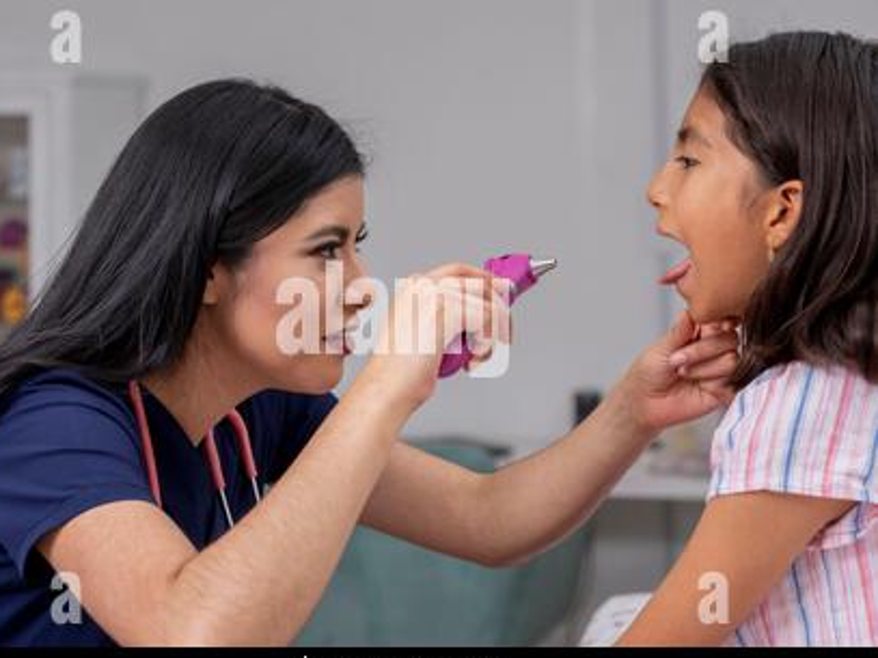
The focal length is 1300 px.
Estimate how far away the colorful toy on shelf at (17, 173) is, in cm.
353.1
